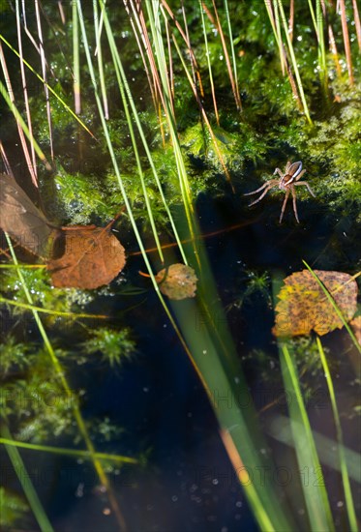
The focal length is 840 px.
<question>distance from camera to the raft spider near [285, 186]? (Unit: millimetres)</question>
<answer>Its depth is about 363 millimetres.</answer>
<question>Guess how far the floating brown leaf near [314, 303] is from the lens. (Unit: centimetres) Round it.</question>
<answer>33 centimetres from the camera.</answer>
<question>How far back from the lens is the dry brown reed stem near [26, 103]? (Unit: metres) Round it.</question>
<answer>The depth is 0.35 metres.</answer>
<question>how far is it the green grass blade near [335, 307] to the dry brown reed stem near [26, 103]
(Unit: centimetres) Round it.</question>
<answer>I'd say 15 centimetres.</answer>
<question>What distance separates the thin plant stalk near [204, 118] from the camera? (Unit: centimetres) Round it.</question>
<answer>Maybe 37 centimetres.</answer>
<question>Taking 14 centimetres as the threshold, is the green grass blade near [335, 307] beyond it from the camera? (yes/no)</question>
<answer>yes</answer>
